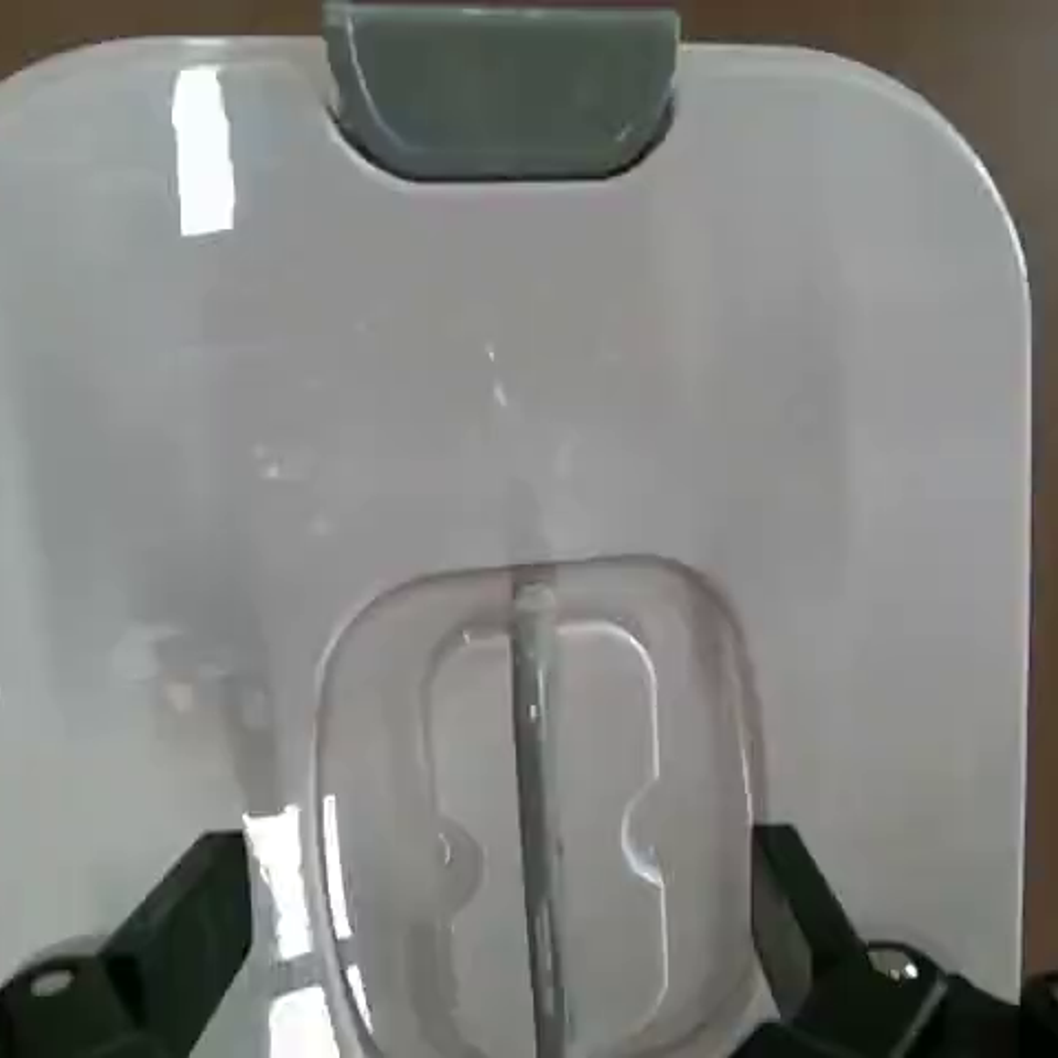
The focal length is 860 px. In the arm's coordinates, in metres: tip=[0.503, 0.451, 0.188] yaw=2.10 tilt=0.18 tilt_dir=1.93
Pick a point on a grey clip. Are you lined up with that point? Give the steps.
Grey clip: at (455, 93)
Going straight down, the gripper lands at: (494, 784)
Offset right in the image ≈ -0.005 m
Offset up in the image ≈ 0.133 m
Image right, in the arm's axes = (cos(yaw), sin(yaw)) = (cos(2.10), sin(2.10)) = (-0.505, 0.863)
Image up, in the arm's axes = (-sin(yaw), cos(yaw)) = (-0.863, -0.505)
Move = offset right × image right + offset up × image up = -0.005 × (-0.505, 0.863) + 0.133 × (-0.863, -0.505) = (-0.112, -0.071) m
New position = tip + move = (0.503, 0.451) + (-0.112, -0.071) = (0.391, 0.380) m
Distance to move = √((-0.112)² + (-0.071)²) = 0.133 m
Lined up (within 0.02 m)? 0.133 ≥ 0.02, so no
